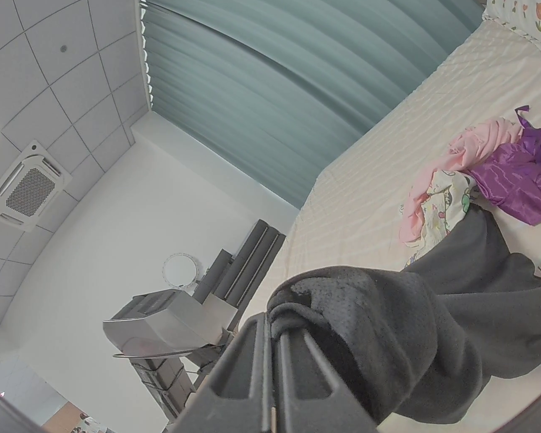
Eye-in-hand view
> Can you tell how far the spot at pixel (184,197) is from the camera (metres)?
roughly 3.11 metres
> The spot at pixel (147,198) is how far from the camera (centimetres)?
roughly 295 centimetres
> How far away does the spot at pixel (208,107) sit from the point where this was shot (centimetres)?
roughly 238 centimetres
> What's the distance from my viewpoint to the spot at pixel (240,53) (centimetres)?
roughly 160 centimetres
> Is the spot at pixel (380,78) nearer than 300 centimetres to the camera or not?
yes
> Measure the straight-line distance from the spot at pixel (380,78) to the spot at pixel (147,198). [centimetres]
roughly 320 centimetres
